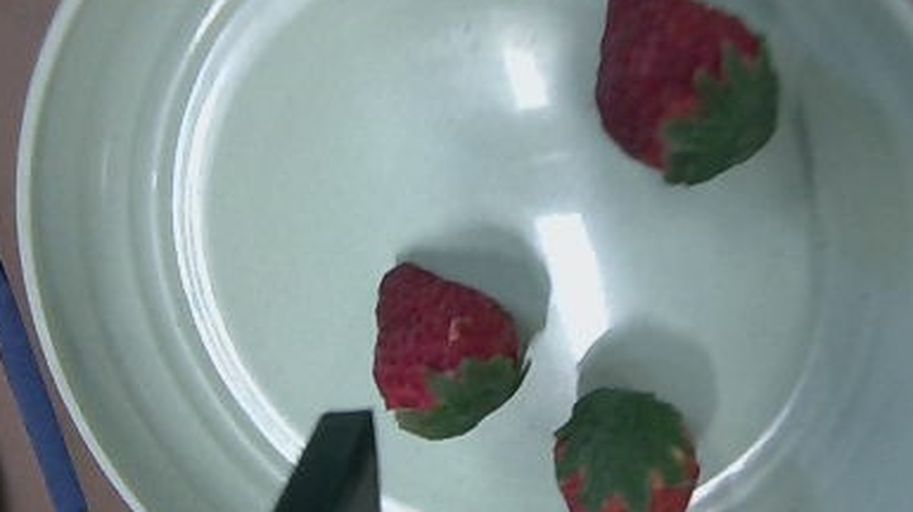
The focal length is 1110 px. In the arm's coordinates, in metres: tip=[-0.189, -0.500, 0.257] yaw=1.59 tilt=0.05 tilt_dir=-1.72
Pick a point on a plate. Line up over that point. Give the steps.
Plate: at (316, 62)
Going straight down, the gripper lands at: (657, 281)
Offset right in the picture ≈ -0.076 m
Offset up in the picture ≈ 0.050 m
Picture right, in the arm's axes = (cos(yaw), sin(yaw)) = (cos(1.59), sin(1.59)) = (-0.019, 1.000)
Picture up, in the arm's axes = (-sin(yaw), cos(yaw)) = (-1.000, -0.019)
Move = offset right × picture right + offset up × picture up = -0.076 × (-0.019, 1.000) + 0.050 × (-1.000, -0.019) = (-0.049, -0.077) m
Target = tip + move = (-0.189, -0.500) + (-0.049, -0.077) = (-0.238, -0.577) m
Distance to move = √((-0.049)² + (-0.077)²) = 0.091 m
Already lined up (within 0.02 m)? 0.091 ≥ 0.02, so no
